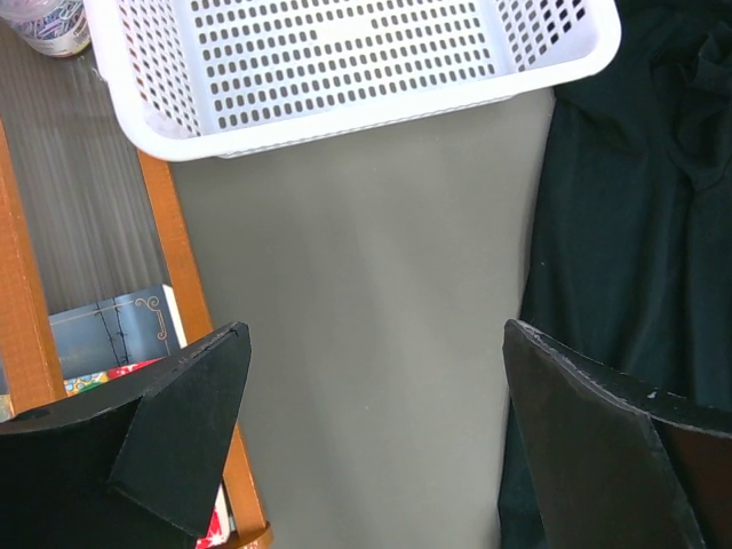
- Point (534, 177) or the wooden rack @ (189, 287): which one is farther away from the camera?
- point (534, 177)
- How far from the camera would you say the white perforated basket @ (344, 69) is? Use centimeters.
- 39.8 cm
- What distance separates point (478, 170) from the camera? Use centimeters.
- 40.0 cm
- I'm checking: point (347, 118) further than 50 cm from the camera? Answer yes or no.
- no
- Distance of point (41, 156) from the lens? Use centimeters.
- 36.3 cm
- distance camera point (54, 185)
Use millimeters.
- 362 mm
